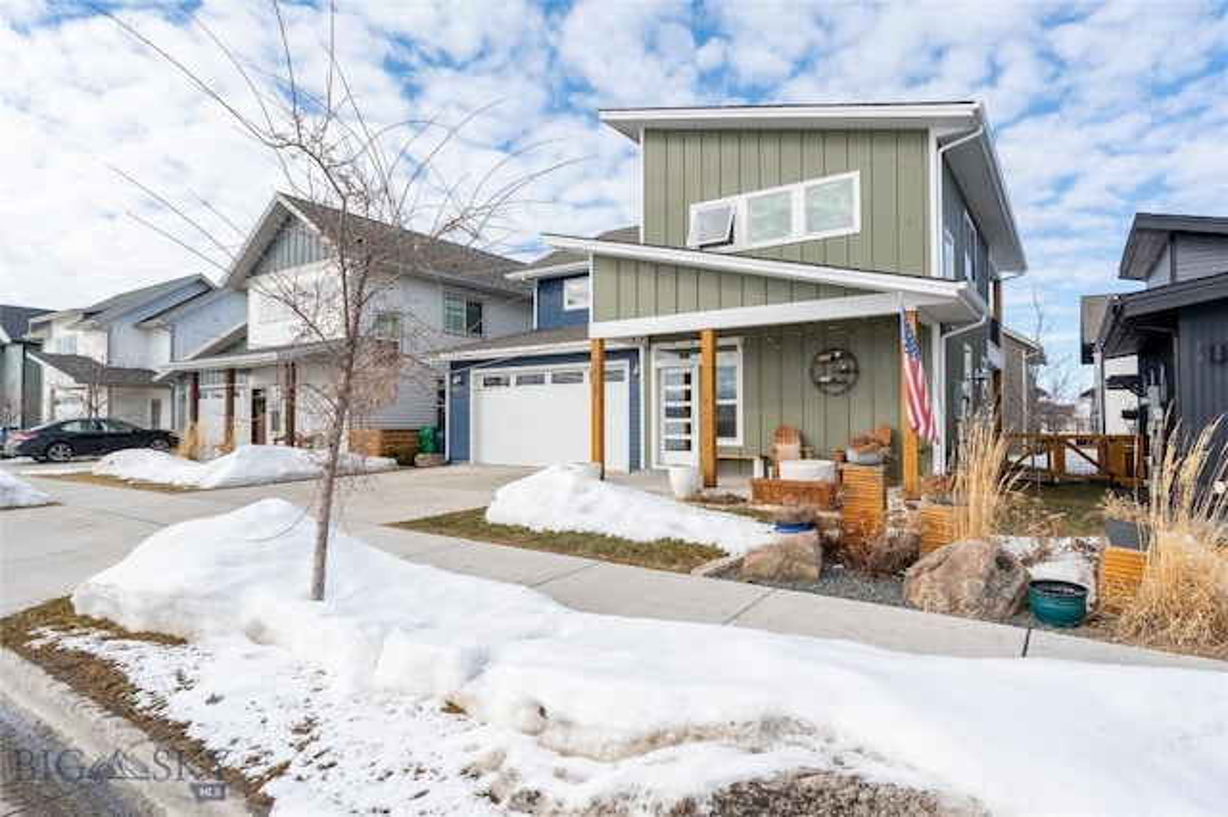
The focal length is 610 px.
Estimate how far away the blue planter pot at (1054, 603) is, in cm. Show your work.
Opposite edges: (1028, 604), (1088, 604)
Real span ≈ 37.4 cm
Span in the image = 1088 - 1028 = 60 px
Depth = focal length × real span / span in the image = 610 × 37.4 / 60 = 380.2 cm
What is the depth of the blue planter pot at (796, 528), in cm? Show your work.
Opposite edges: (772, 527), (814, 528)
Real span ≈ 37.3 cm
Span in the image = √((814 - 772)² + (528 - 527)²) = 42 px
Depth = focal length × real span / span in the image = 610 × 37.3 / 42 = 541.7 cm
